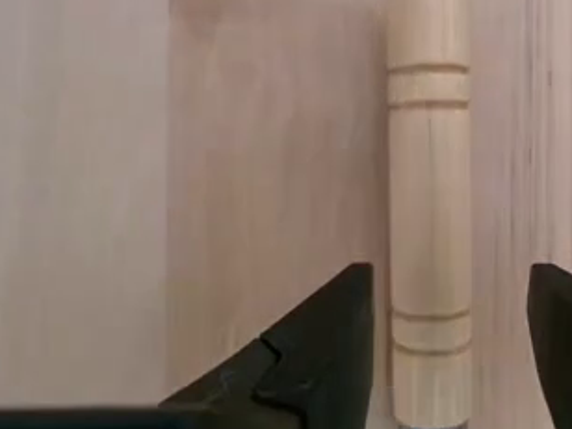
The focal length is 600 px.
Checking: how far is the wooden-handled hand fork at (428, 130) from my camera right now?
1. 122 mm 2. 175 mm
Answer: 1
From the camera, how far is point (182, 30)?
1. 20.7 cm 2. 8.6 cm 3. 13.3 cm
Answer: 3
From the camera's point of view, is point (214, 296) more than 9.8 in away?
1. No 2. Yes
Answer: 1
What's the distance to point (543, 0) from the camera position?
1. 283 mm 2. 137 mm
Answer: 2
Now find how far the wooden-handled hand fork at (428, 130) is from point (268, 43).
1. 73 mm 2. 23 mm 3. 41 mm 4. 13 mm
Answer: 3
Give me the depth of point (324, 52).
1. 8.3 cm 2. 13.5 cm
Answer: 2
